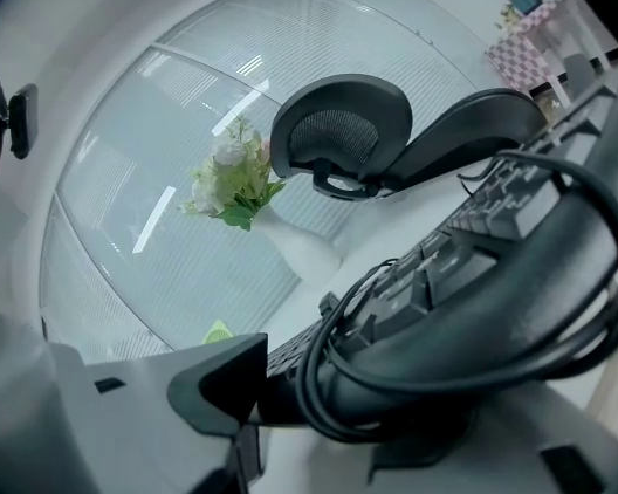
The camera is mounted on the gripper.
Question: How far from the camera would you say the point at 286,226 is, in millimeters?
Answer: Approximately 350 millimeters.

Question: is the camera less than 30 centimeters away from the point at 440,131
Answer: Yes.

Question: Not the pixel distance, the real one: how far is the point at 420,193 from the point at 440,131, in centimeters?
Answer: Approximately 13.1 centimeters.

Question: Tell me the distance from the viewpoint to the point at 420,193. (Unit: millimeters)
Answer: Approximately 255 millimeters.

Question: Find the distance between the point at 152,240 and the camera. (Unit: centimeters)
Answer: Approximately 56.7 centimeters.

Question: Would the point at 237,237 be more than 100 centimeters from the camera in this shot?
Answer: No.

